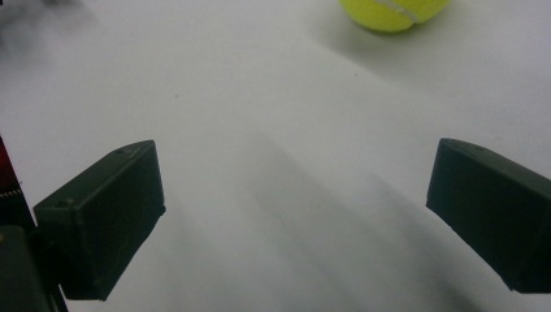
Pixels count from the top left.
relative depth the ball located at (393,13) wrt the point at (480,254) = 6.0 centimeters
foreground pick, the point at (319,26) vs the point at (399,254) = the point at (399,254)
the point at (181,151) observed depth = 16.3 centimeters
